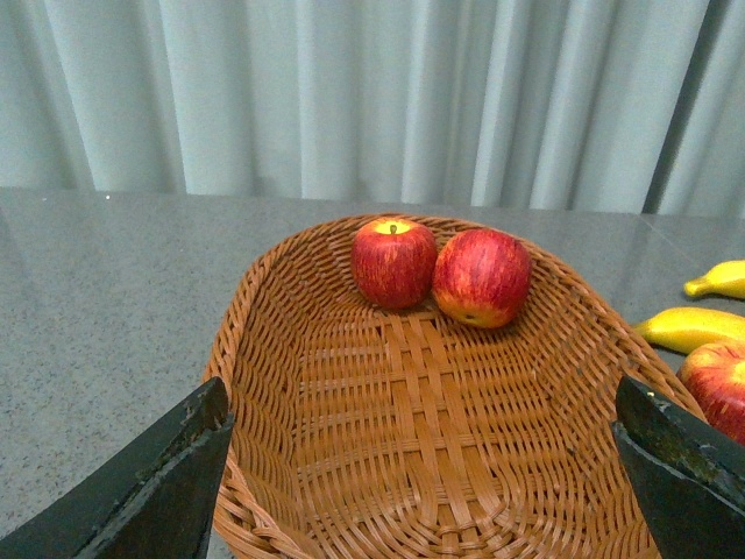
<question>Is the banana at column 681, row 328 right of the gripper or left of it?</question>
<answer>right</answer>
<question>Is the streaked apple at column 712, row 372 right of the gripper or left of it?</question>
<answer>right</answer>
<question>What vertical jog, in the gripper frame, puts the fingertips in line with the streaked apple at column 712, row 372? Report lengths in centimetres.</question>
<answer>down 10.6 centimetres</answer>
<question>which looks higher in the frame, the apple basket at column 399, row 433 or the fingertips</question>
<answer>the fingertips</answer>
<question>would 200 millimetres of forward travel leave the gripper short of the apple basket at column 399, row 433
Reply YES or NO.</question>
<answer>NO</answer>
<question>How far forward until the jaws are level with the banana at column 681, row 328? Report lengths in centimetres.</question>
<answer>approx. 21.0 centimetres</answer>
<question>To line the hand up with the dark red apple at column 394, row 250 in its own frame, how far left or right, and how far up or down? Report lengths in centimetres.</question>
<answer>right 0.6 centimetres and down 7.9 centimetres</answer>
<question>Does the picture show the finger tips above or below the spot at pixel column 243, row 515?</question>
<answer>above</answer>
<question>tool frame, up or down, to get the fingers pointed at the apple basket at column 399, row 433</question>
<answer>down</answer>
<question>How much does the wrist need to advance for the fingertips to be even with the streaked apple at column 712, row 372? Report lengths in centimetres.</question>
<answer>approx. 12.2 centimetres</answer>
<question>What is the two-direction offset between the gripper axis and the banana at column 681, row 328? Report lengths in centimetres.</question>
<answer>right 22.8 centimetres and down 13.8 centimetres</answer>
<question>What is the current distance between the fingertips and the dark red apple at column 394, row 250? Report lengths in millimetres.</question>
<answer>approx. 237 millimetres</answer>
